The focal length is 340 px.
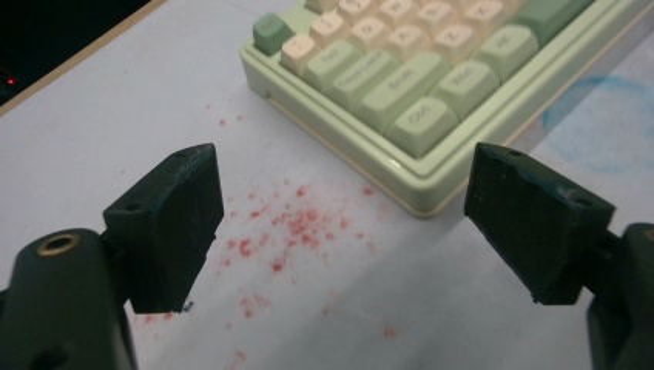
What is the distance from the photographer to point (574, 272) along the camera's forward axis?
0.075m

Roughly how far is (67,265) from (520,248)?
0.100 m

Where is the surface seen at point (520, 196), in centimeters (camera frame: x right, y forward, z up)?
(4.9, 8.5, -0.3)

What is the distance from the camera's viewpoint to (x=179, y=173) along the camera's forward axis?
0.275 ft

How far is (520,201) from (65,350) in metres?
0.096

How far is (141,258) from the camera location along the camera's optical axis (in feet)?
0.233

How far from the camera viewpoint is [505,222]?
91mm

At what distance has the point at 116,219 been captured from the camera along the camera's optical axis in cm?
6.8

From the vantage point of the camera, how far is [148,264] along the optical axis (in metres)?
0.072

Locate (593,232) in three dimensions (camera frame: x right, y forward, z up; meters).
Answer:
(0.057, 0.071, -0.010)

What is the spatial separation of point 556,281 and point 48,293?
100 mm

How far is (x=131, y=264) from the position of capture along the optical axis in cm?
7.2

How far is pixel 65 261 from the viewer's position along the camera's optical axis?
0.061 m

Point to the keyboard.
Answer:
[401,85]
